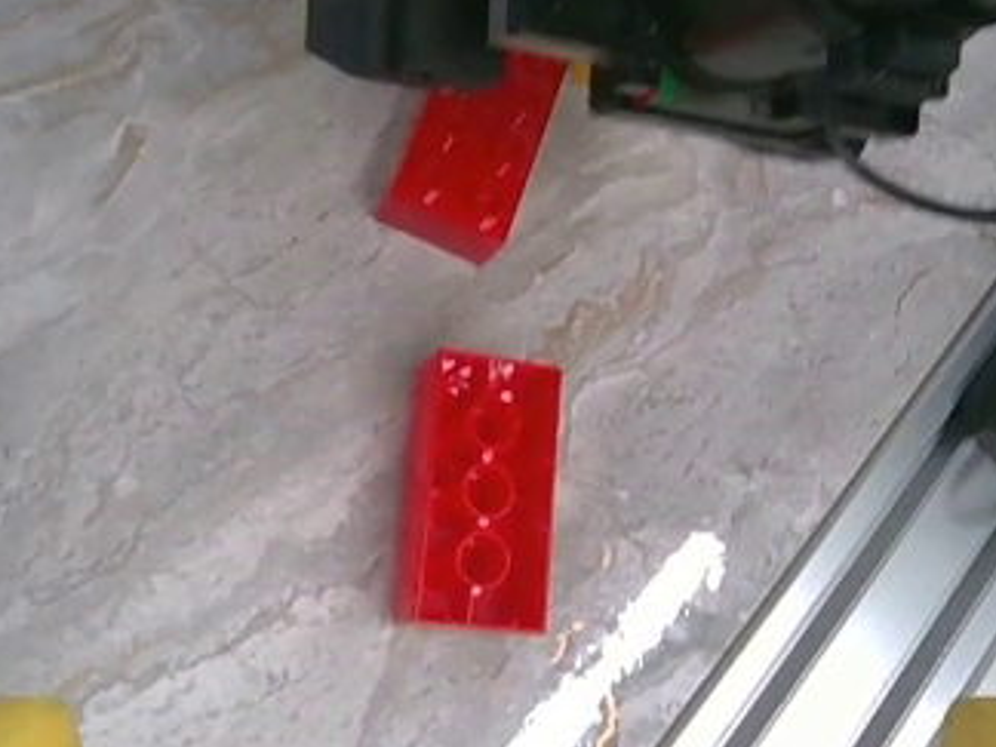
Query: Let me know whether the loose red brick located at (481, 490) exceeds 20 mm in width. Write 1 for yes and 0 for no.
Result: 1
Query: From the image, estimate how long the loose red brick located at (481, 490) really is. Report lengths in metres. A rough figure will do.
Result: Estimated 0.06 m.
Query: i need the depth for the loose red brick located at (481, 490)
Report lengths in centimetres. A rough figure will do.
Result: It's about 28 cm away.
